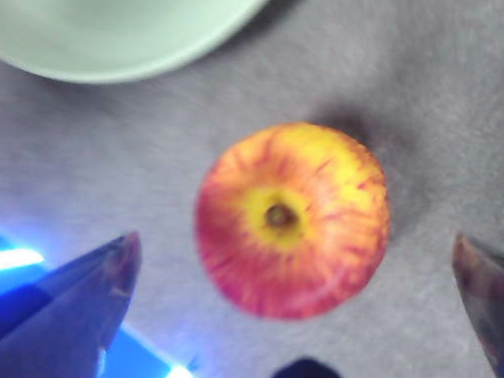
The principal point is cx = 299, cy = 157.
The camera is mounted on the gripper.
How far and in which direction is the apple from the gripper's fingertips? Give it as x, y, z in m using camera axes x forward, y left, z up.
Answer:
(0.011, 0.002, 0.010)
